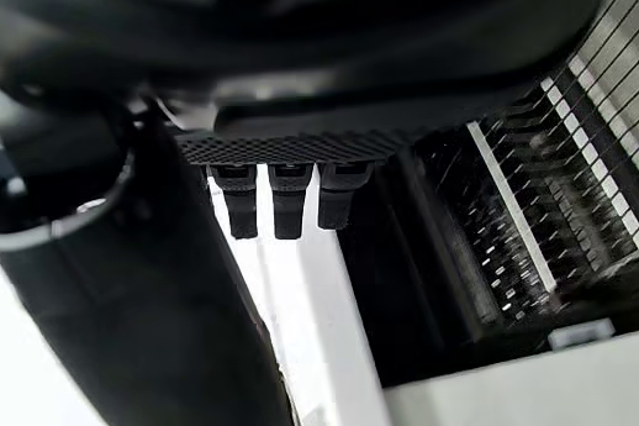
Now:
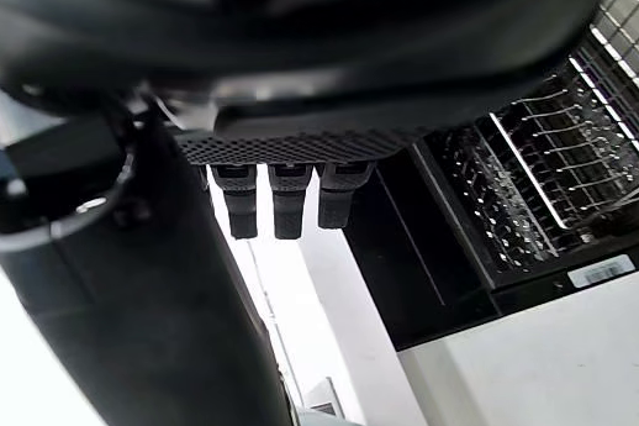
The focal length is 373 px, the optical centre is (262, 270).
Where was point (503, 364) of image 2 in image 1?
[481, 411]
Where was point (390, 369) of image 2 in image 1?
[373, 403]
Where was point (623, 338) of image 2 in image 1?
[597, 399]
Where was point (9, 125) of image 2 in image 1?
on the gripper
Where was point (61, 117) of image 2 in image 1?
on the gripper
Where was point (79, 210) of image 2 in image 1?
on the gripper
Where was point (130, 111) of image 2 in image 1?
on the gripper
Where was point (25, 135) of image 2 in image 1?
on the gripper
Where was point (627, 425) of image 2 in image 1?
out of view
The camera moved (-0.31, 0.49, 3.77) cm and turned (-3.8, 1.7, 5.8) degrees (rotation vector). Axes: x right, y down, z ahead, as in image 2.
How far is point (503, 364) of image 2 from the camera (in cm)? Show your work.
Match in image 1: (481, 411)
Lens distortion: small
With the camera's turn undone = (481, 411) rotated by (3.8, -1.7, -5.8) degrees = (473, 360)
Parallax in x = 473 - 503 = -30 px
Pixels from centre = 473 - 262 = 211 px
Depth = (focal length * move right - pixels from centre * move ahead) / parallax = (373 * (-0.31) - 211 * 3.77) / (-30) = (-115.63 - 795.47) / (-30) = -911.1 / (-30) = 30.4 cm
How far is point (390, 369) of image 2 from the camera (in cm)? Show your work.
Match in image 1: (373, 403)
Lens distortion: small
With the camera's turn undone = (373, 403) rotated by (3.8, -1.7, -5.8) degrees = (370, 364)
Parallax in x = 370 - 390 = -20 px
Pixels from centre = 370 - 262 = 108 px
Depth = (focal length * move right - pixels from centre * move ahead) / parallax = (373 * (-0.31) - 108 * 3.77) / (-20) = (-115.63 - 407.16) / (-20) = -522.79 / (-20) = 26.1 cm
